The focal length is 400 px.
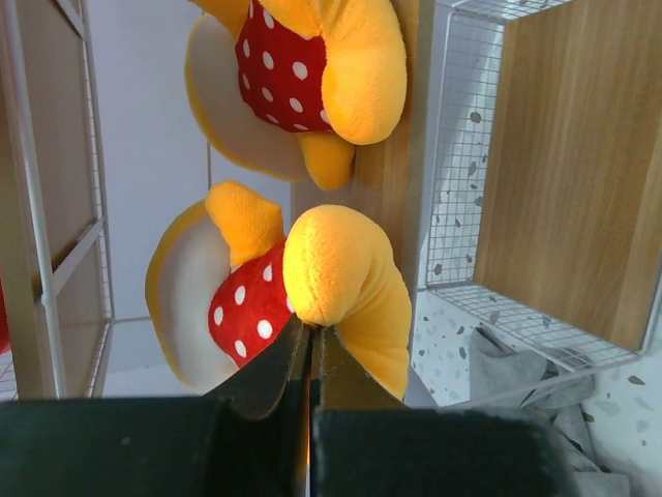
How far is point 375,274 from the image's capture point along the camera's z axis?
0.465ft

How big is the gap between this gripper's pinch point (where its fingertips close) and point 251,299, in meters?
0.030

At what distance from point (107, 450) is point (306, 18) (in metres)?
0.168

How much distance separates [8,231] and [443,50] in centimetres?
41.3

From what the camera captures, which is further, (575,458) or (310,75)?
(575,458)

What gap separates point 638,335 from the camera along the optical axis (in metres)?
0.326

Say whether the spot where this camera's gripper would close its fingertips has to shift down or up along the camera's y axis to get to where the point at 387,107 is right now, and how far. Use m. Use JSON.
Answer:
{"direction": "up", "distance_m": 0.086}

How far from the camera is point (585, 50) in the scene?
34.6 cm

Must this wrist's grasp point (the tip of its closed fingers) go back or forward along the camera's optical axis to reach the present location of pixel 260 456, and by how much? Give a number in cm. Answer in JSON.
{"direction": "back", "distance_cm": 9.8}

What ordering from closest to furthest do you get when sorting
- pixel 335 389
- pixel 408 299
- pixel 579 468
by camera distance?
pixel 335 389 → pixel 408 299 → pixel 579 468

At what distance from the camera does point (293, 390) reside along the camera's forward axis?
0.252ft

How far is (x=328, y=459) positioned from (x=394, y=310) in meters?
0.125

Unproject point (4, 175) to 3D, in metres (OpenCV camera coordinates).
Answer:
(-0.110, -0.025, 0.132)

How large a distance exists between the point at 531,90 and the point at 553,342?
254 mm

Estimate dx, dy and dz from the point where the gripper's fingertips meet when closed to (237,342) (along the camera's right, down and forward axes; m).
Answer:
(-0.034, 0.013, 0.020)

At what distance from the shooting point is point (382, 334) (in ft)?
0.496

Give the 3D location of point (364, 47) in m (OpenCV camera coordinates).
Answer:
(0.011, -0.085, 0.166)

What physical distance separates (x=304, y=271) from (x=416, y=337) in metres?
0.540

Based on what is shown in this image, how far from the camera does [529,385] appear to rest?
1.346 ft

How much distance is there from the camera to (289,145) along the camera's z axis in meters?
0.249

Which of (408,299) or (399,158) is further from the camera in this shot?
(399,158)

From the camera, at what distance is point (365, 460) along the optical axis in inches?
1.21

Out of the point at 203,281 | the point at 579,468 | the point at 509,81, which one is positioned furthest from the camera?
the point at 509,81

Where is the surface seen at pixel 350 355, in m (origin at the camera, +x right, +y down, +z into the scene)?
(0.003, 0.025, 0.097)

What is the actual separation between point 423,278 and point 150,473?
1.943ft

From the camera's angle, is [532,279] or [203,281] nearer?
[203,281]

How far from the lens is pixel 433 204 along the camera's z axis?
570mm
